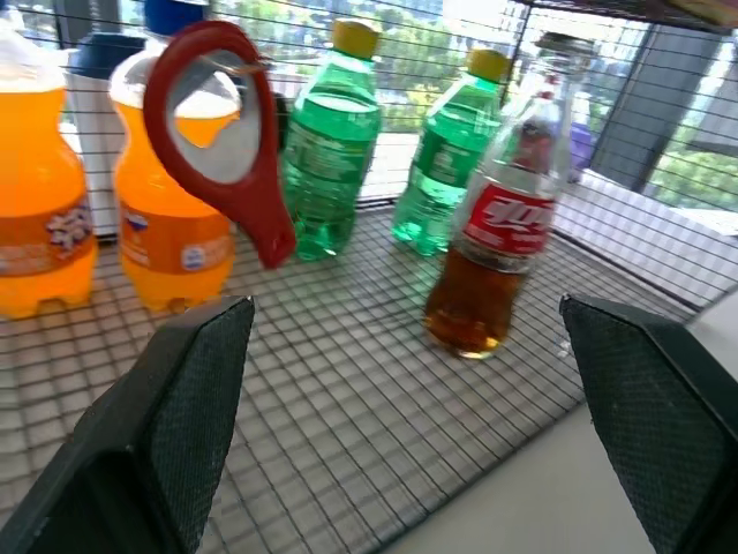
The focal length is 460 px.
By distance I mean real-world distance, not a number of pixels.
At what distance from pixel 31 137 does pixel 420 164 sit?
247 mm

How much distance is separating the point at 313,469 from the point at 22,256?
6.63 inches

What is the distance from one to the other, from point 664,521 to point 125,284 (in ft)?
0.93

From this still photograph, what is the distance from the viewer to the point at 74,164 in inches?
8.50

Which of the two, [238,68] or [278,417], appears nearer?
[238,68]

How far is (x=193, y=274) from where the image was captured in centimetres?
24.7

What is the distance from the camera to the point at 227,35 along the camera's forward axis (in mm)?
135

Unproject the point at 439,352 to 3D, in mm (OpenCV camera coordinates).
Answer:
(44, 46, 286)

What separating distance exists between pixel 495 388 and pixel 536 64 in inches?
6.99

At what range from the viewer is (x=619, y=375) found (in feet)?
0.26

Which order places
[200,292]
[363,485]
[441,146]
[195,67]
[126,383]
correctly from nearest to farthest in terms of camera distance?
1. [126,383]
2. [195,67]
3. [363,485]
4. [200,292]
5. [441,146]

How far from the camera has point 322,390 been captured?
238mm

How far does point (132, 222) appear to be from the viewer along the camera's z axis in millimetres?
227

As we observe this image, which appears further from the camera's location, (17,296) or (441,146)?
(441,146)

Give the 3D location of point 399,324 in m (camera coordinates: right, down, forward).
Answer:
(0.020, 0.030, 0.302)

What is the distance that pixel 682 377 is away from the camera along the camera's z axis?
65 millimetres

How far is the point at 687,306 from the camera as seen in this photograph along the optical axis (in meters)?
0.39
